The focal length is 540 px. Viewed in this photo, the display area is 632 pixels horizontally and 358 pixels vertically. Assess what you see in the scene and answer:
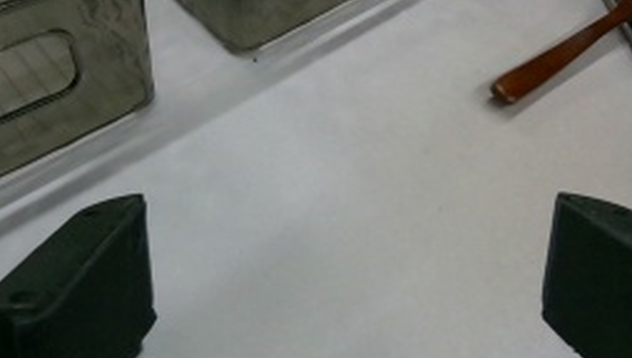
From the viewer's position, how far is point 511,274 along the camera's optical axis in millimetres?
226

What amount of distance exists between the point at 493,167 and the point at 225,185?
0.413 ft

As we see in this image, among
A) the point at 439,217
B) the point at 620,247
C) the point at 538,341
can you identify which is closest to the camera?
the point at 620,247

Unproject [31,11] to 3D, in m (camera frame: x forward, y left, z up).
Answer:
(0.170, 0.091, 0.054)

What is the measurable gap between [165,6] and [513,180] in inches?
7.75

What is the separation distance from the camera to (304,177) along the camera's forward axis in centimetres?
23.8

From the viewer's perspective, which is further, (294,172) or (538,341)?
(294,172)

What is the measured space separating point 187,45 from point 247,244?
0.375ft

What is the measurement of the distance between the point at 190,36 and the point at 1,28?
11.5 centimetres

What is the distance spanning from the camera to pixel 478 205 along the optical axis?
243mm

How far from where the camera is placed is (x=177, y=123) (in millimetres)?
244

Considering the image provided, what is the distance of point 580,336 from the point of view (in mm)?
91

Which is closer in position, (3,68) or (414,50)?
(3,68)

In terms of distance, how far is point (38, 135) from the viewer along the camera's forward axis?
21.1 cm

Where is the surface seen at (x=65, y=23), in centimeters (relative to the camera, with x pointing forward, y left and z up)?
(18.4, 8.6, 5.3)

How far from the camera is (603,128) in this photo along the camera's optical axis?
0.28 meters

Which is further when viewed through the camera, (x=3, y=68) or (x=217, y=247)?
(x=3, y=68)

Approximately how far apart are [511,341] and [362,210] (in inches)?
3.10

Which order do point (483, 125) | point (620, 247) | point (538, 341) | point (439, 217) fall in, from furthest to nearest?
point (483, 125), point (439, 217), point (538, 341), point (620, 247)

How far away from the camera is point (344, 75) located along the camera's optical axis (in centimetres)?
27.5

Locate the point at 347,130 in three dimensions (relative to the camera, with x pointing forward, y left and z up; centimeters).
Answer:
(25.6, -1.5, 2.3)

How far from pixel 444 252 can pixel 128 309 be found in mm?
166

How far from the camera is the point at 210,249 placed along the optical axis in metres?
0.21
